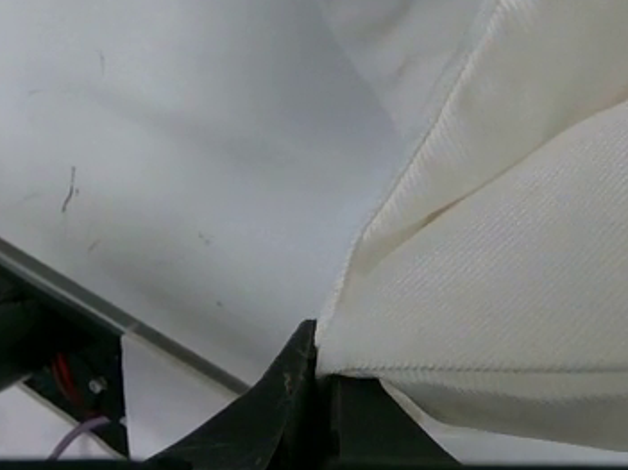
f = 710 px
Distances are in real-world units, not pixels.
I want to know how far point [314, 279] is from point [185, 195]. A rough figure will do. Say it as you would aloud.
Ninety-six millimetres.

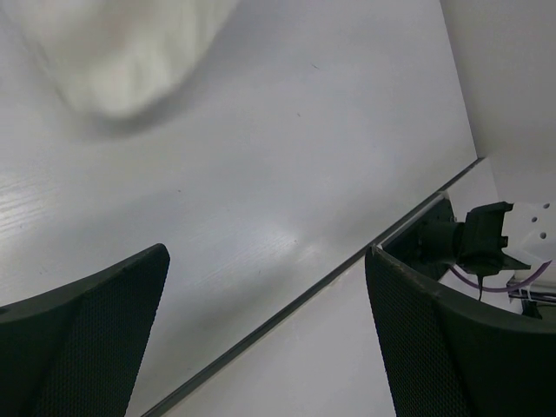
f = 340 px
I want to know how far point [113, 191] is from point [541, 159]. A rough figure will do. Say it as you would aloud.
Seven hundred nineteen millimetres.

